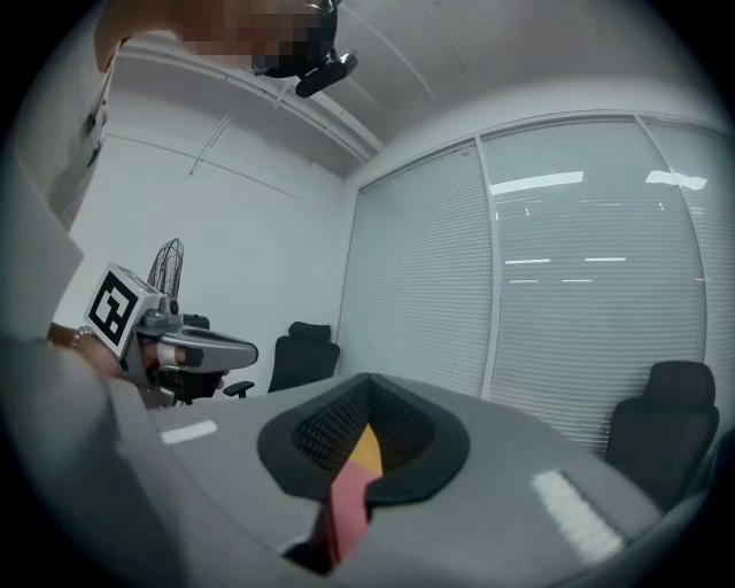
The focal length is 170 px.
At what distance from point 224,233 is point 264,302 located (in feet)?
2.057

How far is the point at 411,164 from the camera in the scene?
3.818ft

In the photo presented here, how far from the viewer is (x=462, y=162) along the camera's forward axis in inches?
34.73

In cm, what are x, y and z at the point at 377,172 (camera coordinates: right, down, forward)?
(7.7, -109.8, 143.2)

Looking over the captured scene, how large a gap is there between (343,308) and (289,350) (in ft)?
1.837

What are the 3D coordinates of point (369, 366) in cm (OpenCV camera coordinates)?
(0.2, 52.5, 113.8)

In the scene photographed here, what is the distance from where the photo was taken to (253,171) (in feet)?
3.824

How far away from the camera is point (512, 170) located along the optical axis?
0.658 meters

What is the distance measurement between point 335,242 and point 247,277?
870 mm

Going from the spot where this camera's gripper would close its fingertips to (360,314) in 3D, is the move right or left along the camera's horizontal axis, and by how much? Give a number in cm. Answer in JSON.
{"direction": "left", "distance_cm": 6.0}

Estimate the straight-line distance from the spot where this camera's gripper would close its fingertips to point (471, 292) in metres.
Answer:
0.839

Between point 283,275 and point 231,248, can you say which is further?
point 283,275

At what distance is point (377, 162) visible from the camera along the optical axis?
146.5 cm

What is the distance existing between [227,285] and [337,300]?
88.2 centimetres

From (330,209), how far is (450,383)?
1.784 m

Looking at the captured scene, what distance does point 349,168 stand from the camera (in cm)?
180.0

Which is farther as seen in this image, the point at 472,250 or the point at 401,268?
the point at 401,268

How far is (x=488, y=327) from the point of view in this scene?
69.0 centimetres

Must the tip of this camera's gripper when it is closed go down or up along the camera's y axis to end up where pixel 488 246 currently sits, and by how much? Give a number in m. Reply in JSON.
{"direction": "up", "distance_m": 0.272}

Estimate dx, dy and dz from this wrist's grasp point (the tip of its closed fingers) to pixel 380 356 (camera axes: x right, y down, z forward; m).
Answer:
(0.083, 0.377, 0.982)

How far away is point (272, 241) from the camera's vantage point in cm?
131.9

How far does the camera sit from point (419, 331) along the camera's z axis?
0.933 meters

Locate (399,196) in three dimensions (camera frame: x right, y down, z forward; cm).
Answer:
(22.8, -71.3, 121.4)

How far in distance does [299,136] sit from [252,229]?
120.5cm

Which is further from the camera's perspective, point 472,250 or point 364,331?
point 364,331

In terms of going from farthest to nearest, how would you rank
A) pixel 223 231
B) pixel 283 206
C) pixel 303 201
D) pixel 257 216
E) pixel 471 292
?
pixel 303 201
pixel 283 206
pixel 257 216
pixel 223 231
pixel 471 292

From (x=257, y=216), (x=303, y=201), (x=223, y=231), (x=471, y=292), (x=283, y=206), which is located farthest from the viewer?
(x=303, y=201)
